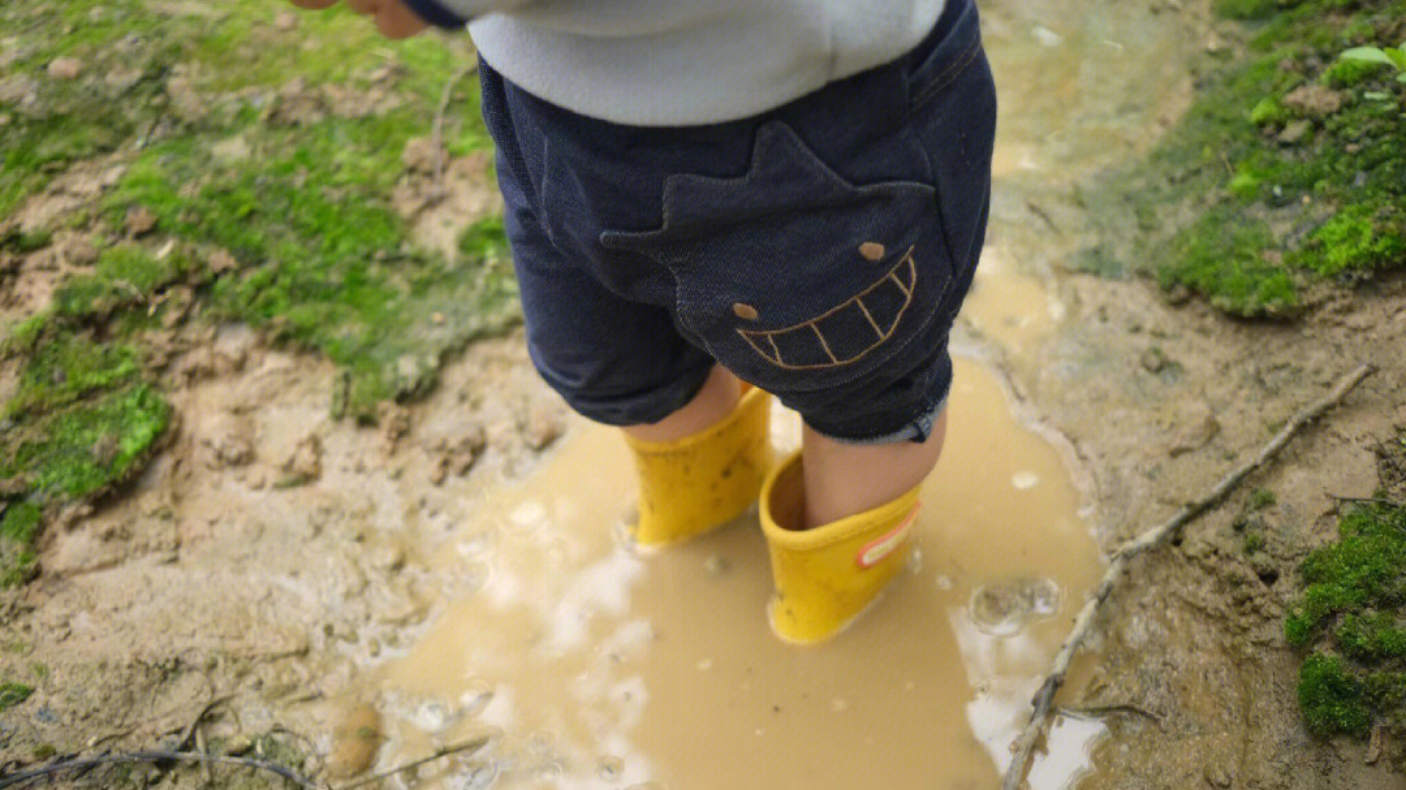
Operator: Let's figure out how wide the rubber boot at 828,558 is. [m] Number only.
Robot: 0.084
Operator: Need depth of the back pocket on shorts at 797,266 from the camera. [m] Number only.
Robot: 0.663
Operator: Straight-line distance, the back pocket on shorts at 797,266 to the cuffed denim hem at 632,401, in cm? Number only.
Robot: 21.2
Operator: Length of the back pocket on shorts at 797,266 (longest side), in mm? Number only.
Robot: 152
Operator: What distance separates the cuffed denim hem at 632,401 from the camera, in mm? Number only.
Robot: 850
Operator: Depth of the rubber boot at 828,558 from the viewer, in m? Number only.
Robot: 0.881
